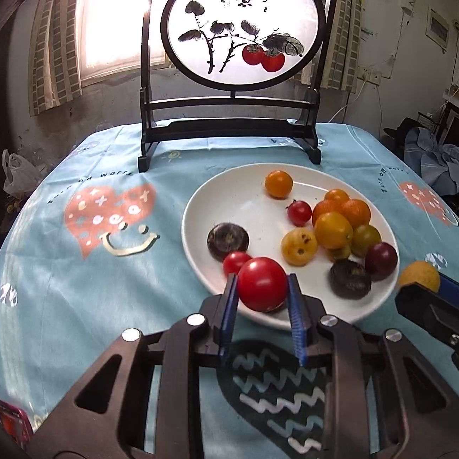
- Pulling the round yellow fruit at (299, 246) to centre it in the picture: is the trailing edge its left or right side?
(A) right (B) left
- A
- If depth keying removed only the more distant of the red cherry tomato at (262, 279) and the round yellow fruit at (299, 246), would the round yellow fruit at (299, 246) stay in the picture?
(A) yes (B) no
- B
